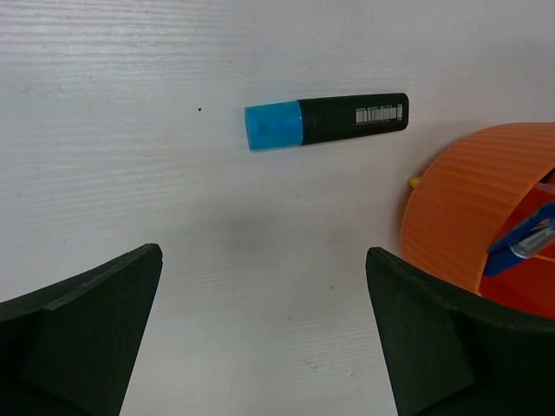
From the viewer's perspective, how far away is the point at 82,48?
7.20 inches

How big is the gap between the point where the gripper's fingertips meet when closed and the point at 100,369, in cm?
7.4

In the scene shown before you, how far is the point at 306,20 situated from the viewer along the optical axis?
19.9cm

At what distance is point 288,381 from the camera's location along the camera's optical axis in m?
0.274

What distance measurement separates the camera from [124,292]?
0.377ft

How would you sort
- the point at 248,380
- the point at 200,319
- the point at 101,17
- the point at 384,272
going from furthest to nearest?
the point at 248,380, the point at 200,319, the point at 101,17, the point at 384,272

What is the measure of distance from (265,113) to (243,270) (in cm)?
10.8

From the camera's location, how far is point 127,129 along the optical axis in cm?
19.9

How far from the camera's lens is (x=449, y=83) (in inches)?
8.92

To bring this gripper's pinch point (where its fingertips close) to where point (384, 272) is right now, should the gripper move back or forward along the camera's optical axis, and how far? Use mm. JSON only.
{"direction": "back", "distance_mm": 26}

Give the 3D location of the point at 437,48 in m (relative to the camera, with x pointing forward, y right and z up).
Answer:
(0.218, 0.106, 0.108)

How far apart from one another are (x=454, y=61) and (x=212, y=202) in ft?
0.610

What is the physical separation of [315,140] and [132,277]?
0.441 ft

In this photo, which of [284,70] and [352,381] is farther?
[352,381]

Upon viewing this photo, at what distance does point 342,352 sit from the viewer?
0.276 m

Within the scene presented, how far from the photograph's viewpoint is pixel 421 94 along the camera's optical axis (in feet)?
0.739

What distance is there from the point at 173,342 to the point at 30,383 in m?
0.184

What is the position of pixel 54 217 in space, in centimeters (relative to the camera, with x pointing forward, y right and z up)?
(20.5, -13.4, -0.2)

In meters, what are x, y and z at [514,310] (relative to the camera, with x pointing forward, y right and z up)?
(0.076, 0.055, -0.022)

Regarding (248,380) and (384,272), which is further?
(248,380)

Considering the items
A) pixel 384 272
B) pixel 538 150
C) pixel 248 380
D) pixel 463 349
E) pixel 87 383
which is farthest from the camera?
pixel 248 380

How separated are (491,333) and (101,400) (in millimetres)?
105

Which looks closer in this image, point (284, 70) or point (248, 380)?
point (284, 70)

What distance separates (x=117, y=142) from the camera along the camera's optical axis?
20.0 cm

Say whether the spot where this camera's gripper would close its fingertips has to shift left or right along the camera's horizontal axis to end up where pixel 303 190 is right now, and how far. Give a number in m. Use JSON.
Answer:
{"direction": "right", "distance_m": 0.026}

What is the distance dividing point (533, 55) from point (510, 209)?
156 millimetres

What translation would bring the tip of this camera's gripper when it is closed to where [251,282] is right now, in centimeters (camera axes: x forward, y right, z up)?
(9.3, -1.0, -3.3)
